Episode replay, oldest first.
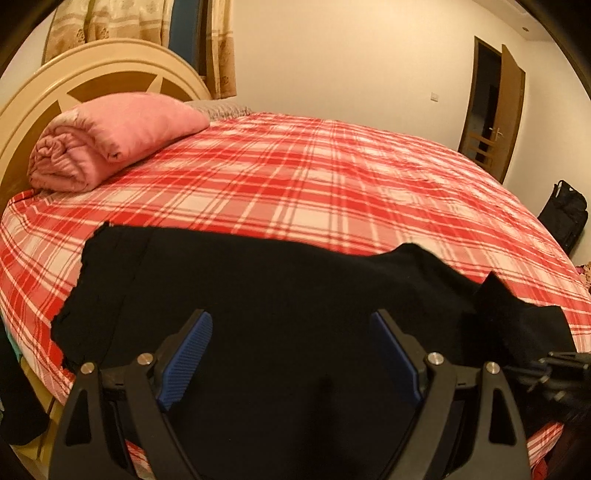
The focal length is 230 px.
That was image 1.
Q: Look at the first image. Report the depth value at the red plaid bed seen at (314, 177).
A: about 39.2 cm
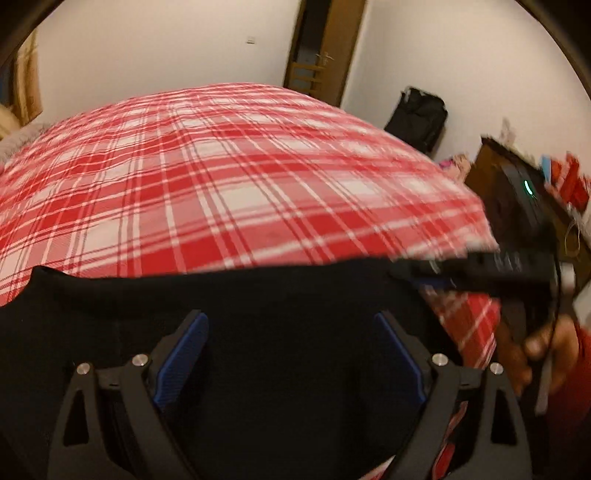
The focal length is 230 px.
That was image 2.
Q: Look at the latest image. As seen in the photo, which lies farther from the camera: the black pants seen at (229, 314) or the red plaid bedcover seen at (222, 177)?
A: the red plaid bedcover
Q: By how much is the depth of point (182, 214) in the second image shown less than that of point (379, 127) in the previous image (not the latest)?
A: 157.5 cm
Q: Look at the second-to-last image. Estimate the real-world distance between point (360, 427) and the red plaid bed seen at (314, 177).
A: about 37.7 cm
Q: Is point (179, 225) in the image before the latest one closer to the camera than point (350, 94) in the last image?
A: yep
